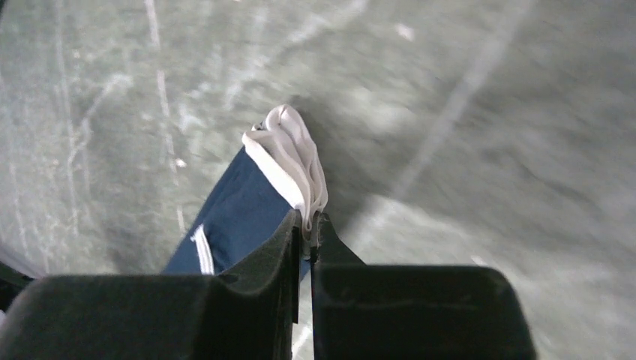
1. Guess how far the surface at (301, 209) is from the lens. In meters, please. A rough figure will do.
Roughly 0.15 meters.
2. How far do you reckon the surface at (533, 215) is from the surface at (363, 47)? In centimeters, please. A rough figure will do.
Roughly 10 centimeters.
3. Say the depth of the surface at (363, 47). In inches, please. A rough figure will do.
Roughly 6 inches.
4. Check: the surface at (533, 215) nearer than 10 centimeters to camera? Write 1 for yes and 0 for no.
0
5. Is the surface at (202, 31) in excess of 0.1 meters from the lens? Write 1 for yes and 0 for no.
1
